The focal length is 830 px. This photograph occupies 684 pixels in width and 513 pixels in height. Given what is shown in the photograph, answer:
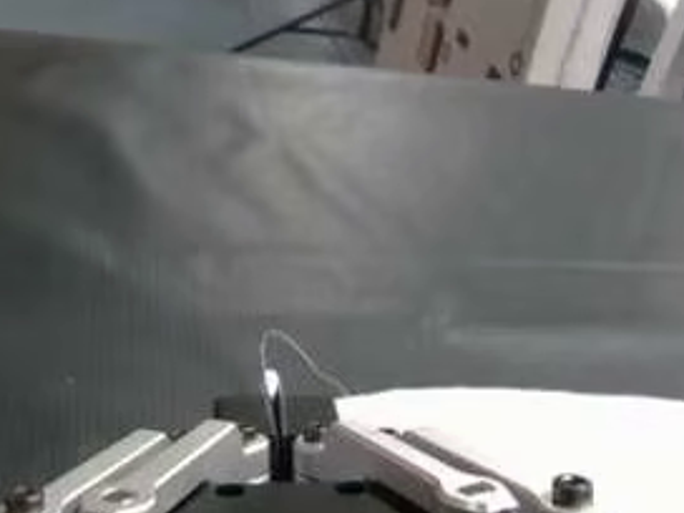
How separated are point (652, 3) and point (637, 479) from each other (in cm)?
267.5

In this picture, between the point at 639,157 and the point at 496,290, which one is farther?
the point at 639,157

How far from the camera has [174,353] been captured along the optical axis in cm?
23.7

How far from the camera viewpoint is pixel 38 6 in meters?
2.333

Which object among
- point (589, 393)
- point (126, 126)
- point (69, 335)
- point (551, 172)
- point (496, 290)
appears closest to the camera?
point (69, 335)

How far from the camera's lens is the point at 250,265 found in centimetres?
27.5

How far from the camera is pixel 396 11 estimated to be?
1.782 metres

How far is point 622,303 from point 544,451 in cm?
7.4

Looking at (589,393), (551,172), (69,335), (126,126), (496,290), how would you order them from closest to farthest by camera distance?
(69,335), (589,393), (496,290), (126,126), (551,172)

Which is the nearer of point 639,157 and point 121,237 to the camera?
point 121,237

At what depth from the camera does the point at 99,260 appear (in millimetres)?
262

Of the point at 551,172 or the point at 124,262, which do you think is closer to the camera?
the point at 124,262

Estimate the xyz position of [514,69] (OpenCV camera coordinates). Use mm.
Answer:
(252, -280, 1254)

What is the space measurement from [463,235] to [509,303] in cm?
3.6

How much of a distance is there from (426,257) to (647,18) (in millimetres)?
2630

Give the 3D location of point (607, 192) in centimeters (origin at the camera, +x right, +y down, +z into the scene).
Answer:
(10.9, -2.7, 35.9)

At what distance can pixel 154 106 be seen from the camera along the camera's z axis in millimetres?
343

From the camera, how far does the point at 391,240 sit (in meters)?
0.302

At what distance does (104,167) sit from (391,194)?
0.364 ft

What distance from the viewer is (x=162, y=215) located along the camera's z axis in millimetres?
286

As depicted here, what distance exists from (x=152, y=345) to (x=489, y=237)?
138 mm

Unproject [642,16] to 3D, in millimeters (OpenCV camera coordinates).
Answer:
(927, -751, 2657)

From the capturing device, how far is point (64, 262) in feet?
0.844
